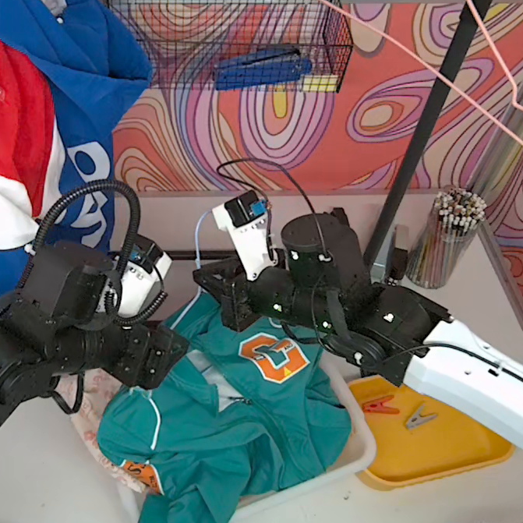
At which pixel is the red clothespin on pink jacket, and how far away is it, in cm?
(378, 406), 91.6 cm
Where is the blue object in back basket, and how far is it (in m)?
(272, 65), 0.921 m
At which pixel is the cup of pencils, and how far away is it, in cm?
(456, 215), 94.7 cm
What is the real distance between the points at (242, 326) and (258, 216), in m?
0.124
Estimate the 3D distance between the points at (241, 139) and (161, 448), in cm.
69.0
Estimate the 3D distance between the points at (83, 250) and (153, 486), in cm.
34.3
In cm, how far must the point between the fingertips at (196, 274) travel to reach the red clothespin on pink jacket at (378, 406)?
41.9
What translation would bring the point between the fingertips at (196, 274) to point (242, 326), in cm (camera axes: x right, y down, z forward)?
4.9, 5.4, -8.0
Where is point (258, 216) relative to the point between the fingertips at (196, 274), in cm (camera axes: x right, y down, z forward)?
6.5, -6.8, -10.0
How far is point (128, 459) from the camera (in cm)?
67.7
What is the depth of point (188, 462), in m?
0.728
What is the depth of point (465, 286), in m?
1.075
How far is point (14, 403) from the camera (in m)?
0.466
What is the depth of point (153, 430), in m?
0.687
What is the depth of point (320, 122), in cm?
114.3
